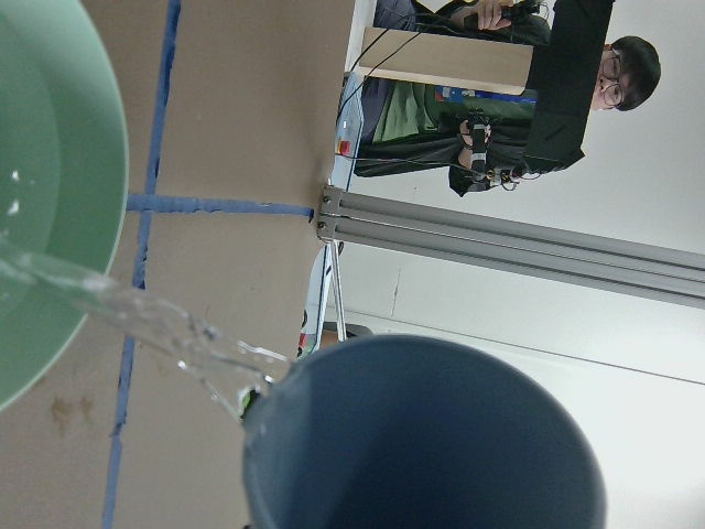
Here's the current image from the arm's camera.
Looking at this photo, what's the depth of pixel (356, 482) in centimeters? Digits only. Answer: 16.5
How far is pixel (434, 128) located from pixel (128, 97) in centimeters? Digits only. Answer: 141.5
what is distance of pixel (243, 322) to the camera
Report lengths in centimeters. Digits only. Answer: 44.9
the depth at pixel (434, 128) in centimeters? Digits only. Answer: 156.2
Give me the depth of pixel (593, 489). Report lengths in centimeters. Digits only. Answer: 13.0
